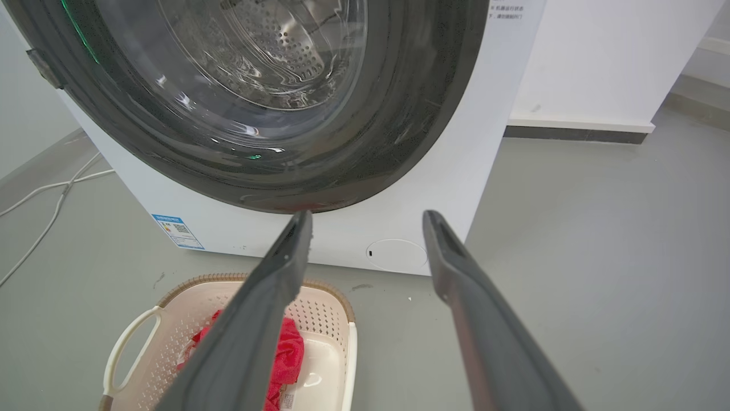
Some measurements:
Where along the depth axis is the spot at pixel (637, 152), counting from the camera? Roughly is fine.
85 cm
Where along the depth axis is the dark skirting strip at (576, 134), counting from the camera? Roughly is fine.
91 cm
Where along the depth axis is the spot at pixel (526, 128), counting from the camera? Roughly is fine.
93 cm
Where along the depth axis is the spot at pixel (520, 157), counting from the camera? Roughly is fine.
87 cm
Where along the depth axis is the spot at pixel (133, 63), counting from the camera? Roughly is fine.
34 cm
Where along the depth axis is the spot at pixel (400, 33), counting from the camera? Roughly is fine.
24 cm
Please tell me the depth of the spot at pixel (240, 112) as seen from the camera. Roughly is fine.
38 cm
